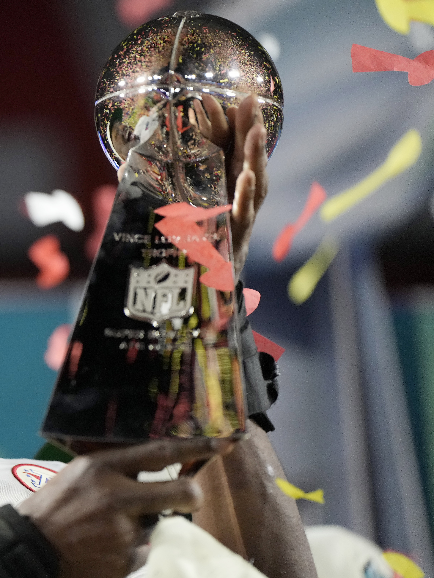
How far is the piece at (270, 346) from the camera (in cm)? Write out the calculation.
Opposite edges: (252, 332), (284, 351)
True size ≈ 3.5 cm
Size in the image = √((284 - 252)² + (351 - 332)²) = 37 px
Focal length ≈ 5100 px
Depth = focal length · true size / size in the image = 5100 · 3.5 / 37 = 482.4 cm
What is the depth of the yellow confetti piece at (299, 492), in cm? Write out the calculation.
Opposite edges: (277, 485), (324, 498)
True size ≈ 4.3 cm
Size in the image = √((324 - 277)² + (498 - 485)²) = 49 px
Depth = focal length · true size / size in the image = 5100 · 4.3 / 49 = 447.6 cm
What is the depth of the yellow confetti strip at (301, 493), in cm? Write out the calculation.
Opposite edges: (276, 484), (324, 497)
True size ≈ 4.3 cm
Size in the image = √((324 - 276)² + (497 - 484)²) = 50 px
Depth = focal length · true size / size in the image = 5100 · 4.3 / 50 = 438.6 cm
